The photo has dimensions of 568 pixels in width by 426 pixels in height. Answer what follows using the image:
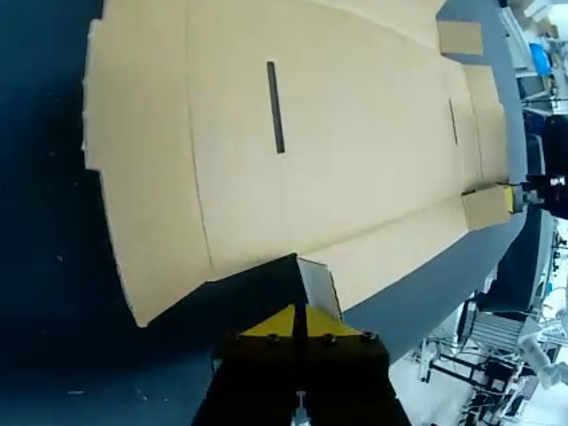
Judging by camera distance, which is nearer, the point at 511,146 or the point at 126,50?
the point at 126,50

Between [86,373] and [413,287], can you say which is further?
[413,287]

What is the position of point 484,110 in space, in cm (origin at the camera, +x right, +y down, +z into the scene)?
(22.0, -11.4, 24.0)

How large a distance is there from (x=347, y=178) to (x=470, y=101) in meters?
0.222

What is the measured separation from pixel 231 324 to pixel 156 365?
0.039 m

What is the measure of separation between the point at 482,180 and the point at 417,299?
167mm

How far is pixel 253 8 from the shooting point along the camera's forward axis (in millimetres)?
111

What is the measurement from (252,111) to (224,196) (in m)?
0.039

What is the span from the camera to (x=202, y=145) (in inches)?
4.20

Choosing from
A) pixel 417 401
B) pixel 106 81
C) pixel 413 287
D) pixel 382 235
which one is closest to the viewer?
pixel 106 81

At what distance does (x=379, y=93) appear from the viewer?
0.162 metres

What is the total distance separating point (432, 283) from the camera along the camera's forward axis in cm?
21.3

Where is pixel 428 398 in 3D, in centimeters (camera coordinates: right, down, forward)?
(132.8, 177.2, 198.7)

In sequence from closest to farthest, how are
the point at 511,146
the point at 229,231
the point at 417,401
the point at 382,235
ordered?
the point at 229,231, the point at 382,235, the point at 511,146, the point at 417,401

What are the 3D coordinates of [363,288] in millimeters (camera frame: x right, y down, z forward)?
(47, 45, 158)

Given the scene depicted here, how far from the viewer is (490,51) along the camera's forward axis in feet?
1.090

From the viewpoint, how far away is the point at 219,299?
0.114m

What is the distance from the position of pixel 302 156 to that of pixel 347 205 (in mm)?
39

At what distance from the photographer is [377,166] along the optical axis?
0.163 m

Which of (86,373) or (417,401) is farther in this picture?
(417,401)

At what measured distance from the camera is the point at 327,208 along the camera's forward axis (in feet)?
0.469

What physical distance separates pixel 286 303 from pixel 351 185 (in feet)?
0.236

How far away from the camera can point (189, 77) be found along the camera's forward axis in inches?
3.90
